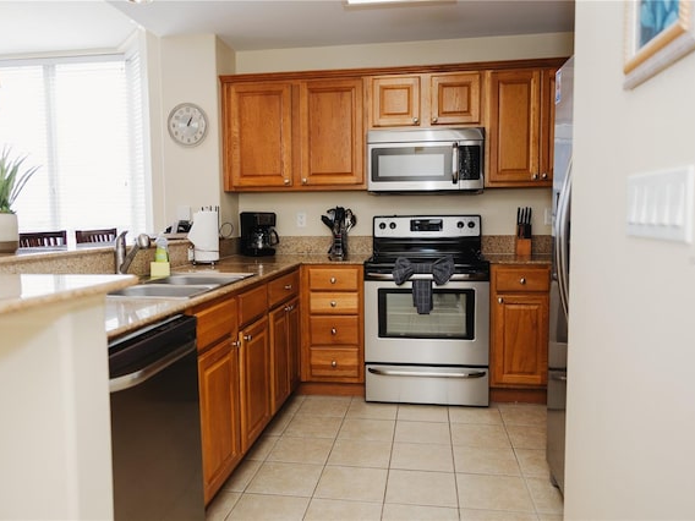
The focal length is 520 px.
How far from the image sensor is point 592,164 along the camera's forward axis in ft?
3.75

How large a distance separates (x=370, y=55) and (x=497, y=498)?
9.62ft

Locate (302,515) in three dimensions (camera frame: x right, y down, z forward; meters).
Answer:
(-0.17, 0.98, 2.02)

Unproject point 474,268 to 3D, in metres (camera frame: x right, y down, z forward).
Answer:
(0.76, 0.05, 3.14)

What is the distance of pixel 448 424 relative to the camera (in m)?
2.94

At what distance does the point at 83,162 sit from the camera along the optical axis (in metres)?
4.62

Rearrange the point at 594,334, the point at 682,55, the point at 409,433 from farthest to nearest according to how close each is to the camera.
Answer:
the point at 409,433, the point at 594,334, the point at 682,55

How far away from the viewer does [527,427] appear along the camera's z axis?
2.89 meters

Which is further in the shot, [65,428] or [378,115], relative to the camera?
[378,115]

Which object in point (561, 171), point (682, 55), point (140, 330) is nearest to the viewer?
point (682, 55)

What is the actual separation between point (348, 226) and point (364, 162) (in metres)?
0.54

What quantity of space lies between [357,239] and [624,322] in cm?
291

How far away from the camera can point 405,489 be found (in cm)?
222

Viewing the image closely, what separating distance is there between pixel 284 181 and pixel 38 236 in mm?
1768

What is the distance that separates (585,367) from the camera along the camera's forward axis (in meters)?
1.22

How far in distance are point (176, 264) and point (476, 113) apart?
2.09 m

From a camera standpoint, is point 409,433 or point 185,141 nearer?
point 409,433

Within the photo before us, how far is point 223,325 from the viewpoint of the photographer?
2.09 meters

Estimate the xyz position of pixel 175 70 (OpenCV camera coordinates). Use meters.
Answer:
(-1.18, -1.31, 3.59)

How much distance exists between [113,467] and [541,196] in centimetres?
320

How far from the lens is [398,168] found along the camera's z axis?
3.42m

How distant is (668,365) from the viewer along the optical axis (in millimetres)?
804

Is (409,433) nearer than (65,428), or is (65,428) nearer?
(65,428)
